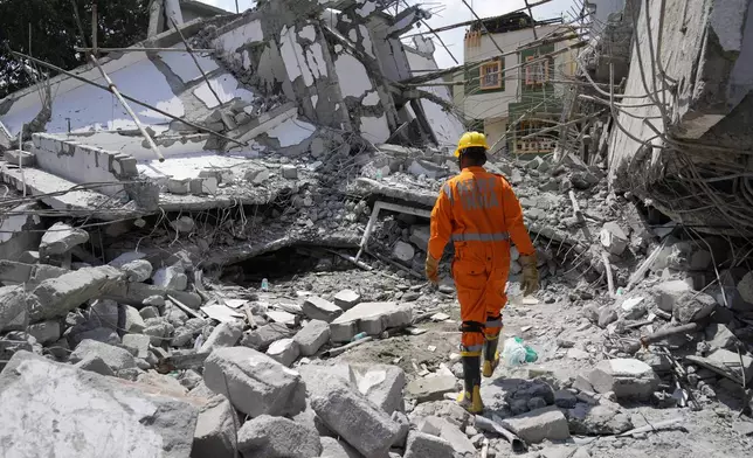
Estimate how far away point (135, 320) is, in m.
5.156
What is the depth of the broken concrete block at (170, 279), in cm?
605.1
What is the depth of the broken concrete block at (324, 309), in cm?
593.0
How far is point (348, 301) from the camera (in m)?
6.184
